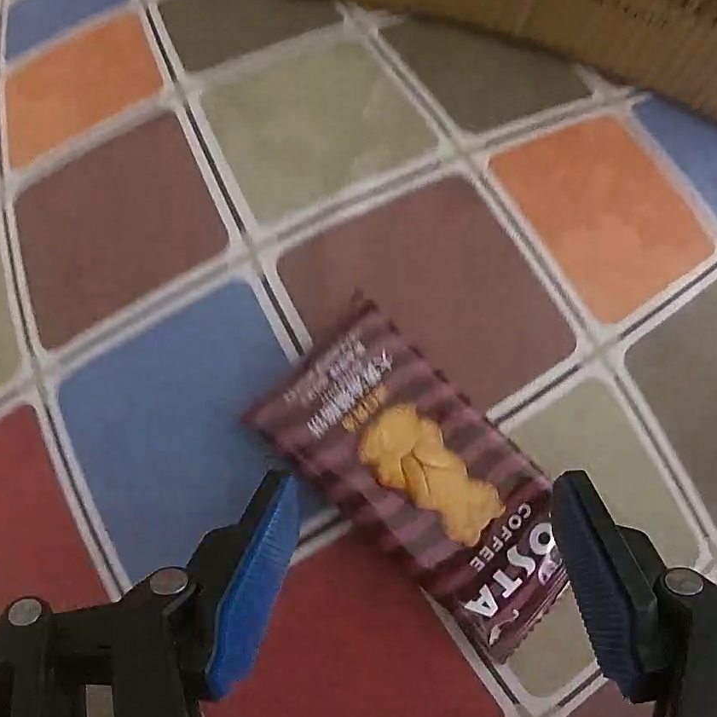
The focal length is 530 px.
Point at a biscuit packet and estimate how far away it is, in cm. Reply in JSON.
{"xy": [367, 419], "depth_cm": 12.3}
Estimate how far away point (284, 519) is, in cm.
10.2
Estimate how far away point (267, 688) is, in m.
0.106
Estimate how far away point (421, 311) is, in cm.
14.4
